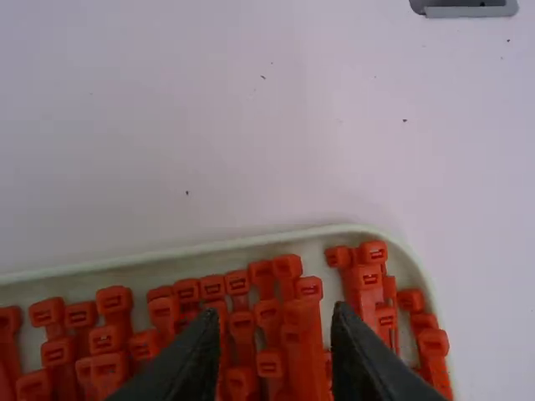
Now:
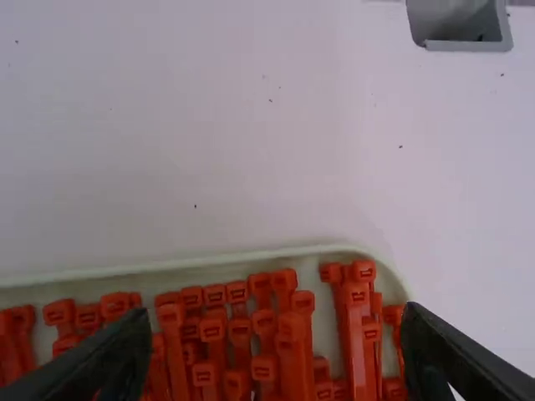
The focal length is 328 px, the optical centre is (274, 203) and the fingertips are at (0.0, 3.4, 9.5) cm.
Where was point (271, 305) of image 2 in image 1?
[274, 295]
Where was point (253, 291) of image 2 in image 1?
[254, 281]
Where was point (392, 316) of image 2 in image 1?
[408, 301]
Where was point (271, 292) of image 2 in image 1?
[274, 280]
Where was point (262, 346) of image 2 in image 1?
[266, 339]
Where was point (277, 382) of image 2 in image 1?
[285, 378]
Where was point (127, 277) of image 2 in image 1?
[117, 271]
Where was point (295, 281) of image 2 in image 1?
[299, 267]
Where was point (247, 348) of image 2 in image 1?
[250, 343]
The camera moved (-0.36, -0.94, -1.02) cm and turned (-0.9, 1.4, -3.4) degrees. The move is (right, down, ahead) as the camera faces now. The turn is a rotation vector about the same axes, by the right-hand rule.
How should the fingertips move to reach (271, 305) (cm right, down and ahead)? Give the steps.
Same point in image 1: (274, 295)
Lens distortion: small
Without the rotation = (274, 295) rotated by (0.9, -1.4, 3.4) degrees = (261, 289)
Disparity in y = 289 - 305 = -16 px
Pixels from centre = 289 - 203 = 86 px
Depth = (focal length * move down - pixels from centre * move ahead) / disparity = (328 * (-0.94) - 86 * (-1.02)) / (-16) = (-308.32 - (-87.72)) / (-16) = -220.6 / (-16) = 13.8 cm
Right of the camera = (x - centre x) * depth / focal length = (271 - 274) * 13.8 / 328 = -0.1 cm
Down from the camera = (y - centre y) * depth / focal length = (305 - 203) * 13.8 / 328 = 4.3 cm
From the fingertips = (right, down, depth) - fingertips = (-0.1, 4.3, 13.8) - (0.0, 3.4, 9.5) = (-0.1, 0.9, 4.3) cm
Between the fingers? no
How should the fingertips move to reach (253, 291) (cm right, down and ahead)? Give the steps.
Same point in image 1: (254, 281)
Lens distortion: small
Without the rotation = (254, 281) rotated by (0.9, -1.4, 3.4) degrees = (242, 274)
Disparity in y = 274 - 291 = -17 px
Pixels from centre = 274 - 203 = 71 px
Depth = (focal length * move down - pixels from centre * move ahead) / disparity = (328 * (-0.94) - 71 * (-1.02)) / (-17) = (-308.32 - (-72.42)) / (-17) = -235.9 / (-17) = 13.9 cm
Right of the camera = (x - centre x) * depth / focal length = (253 - 274) * 13.9 / 328 = -0.9 cm
Down from the camera = (y - centre y) * depth / focal length = (291 - 203) * 13.9 / 328 = 3.7 cm
From the fingertips = (right, down, depth) - fingertips = (-0.9, 3.7, 13.9) - (0.0, 3.4, 9.5) = (-0.9, 0.3, 4.4) cm
Between the fingers? no
